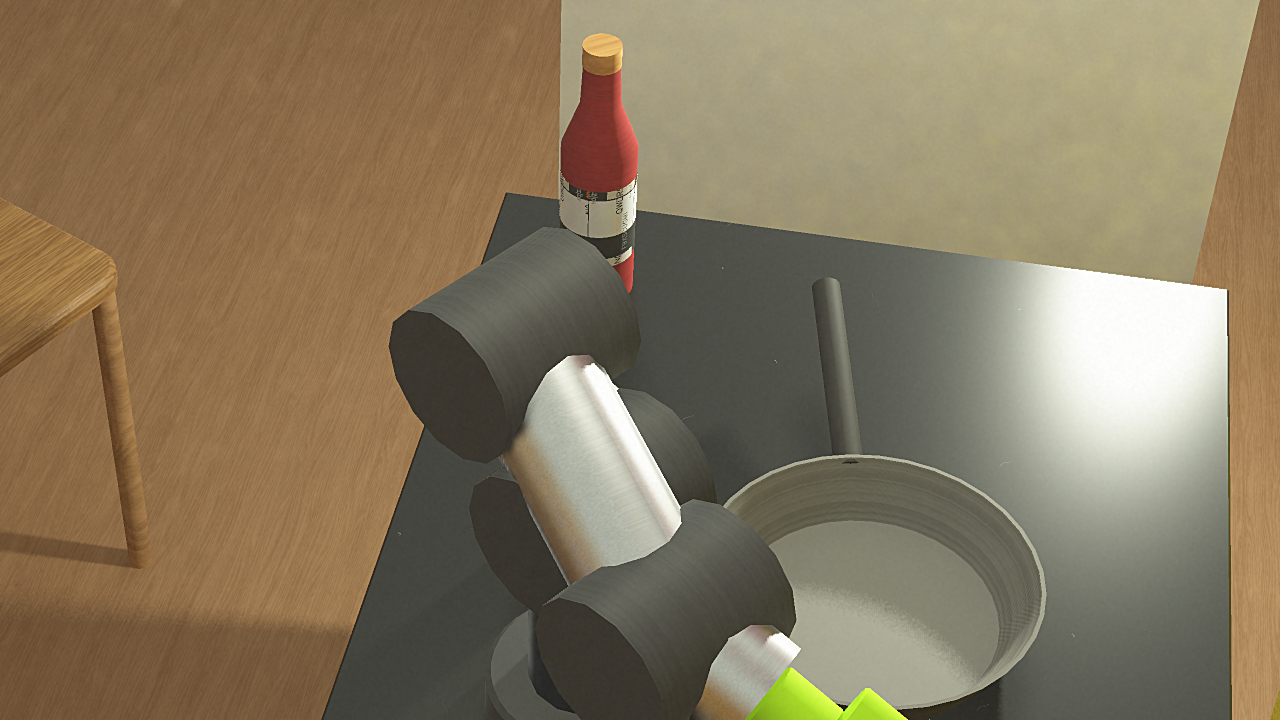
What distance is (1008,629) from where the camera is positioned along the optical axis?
1.714 m

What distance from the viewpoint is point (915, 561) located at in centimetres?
177.3

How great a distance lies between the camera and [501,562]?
1542mm

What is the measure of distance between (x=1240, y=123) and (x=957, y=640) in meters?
2.226

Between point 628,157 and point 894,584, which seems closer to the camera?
point 894,584

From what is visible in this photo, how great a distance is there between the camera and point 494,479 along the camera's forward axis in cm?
150.0

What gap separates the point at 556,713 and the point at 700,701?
0.714 ft

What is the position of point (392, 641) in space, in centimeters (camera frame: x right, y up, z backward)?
(-17.1, -19.4, -170.5)

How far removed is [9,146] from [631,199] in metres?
1.929

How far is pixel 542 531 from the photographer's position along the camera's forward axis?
58.11 inches

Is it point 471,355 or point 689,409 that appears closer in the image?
point 471,355

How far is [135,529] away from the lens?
9.685 ft

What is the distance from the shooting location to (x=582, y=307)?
58.56 inches

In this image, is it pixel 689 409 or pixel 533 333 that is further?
pixel 689 409

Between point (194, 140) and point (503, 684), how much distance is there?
2.150 metres

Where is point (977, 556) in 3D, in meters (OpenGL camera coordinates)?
(0.241, -0.140, -1.768)

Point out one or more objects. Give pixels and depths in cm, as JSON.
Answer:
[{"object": "pan", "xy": [892, 561], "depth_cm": 177.3}]

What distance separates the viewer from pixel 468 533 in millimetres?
1784
